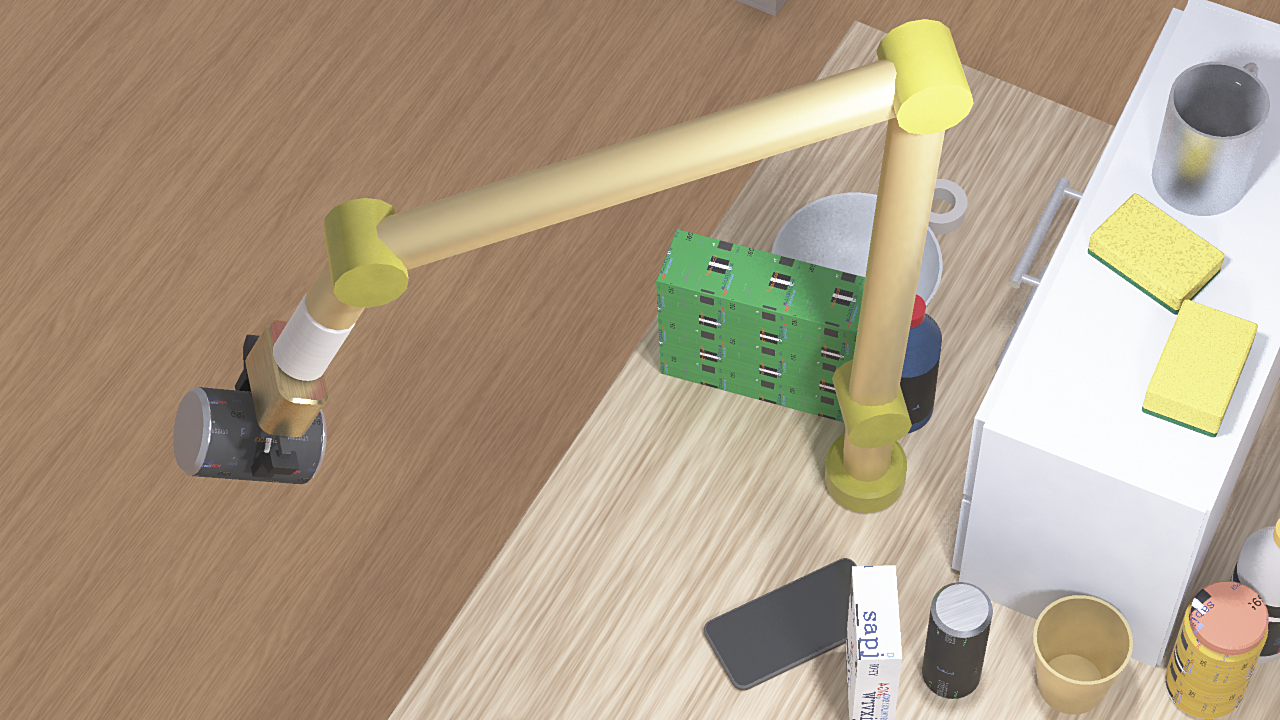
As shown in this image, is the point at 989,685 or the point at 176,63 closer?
the point at 989,685

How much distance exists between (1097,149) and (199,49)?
65.60 inches

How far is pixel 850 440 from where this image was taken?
223.3 centimetres

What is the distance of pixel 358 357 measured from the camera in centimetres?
345.4

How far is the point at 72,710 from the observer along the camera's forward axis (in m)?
3.18

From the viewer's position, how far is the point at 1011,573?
2.23 m

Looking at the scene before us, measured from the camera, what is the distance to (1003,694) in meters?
2.24

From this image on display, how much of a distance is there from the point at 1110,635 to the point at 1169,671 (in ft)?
0.21

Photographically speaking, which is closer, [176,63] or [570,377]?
[570,377]

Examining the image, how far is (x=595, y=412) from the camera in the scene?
7.926ft

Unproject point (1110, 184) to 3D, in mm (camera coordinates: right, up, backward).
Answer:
(412, 154, -2184)

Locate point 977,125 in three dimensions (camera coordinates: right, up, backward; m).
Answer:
(0.350, 0.243, -2.585)

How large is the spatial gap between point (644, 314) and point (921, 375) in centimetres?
120.0

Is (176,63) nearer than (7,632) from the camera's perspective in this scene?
No

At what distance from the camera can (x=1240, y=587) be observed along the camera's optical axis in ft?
7.00

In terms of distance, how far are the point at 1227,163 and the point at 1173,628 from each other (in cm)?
42.3

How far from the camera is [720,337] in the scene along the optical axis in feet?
7.69
